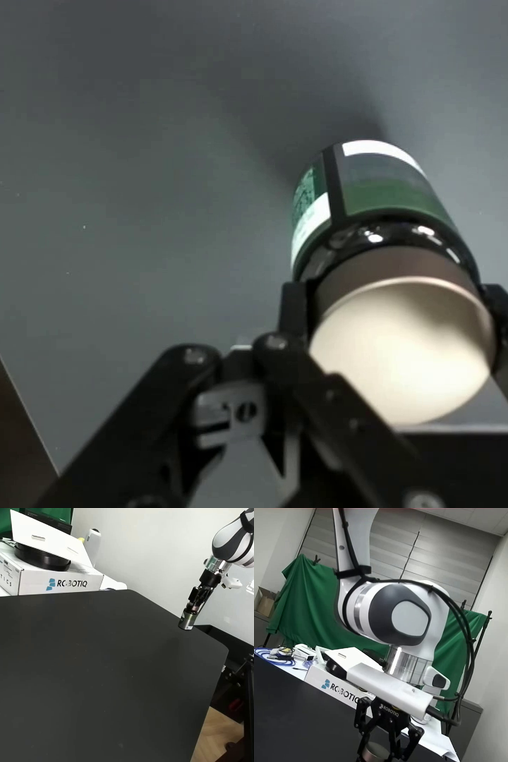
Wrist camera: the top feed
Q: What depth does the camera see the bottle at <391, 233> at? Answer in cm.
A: 15.4 centimetres
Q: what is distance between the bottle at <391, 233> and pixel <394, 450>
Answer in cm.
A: 8.7 centimetres
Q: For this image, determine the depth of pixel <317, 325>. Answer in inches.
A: 5.6 inches
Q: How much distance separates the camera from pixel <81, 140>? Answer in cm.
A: 29.8 centimetres
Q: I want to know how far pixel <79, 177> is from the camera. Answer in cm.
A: 30.6 centimetres
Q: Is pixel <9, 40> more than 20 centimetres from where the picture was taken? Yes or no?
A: Yes
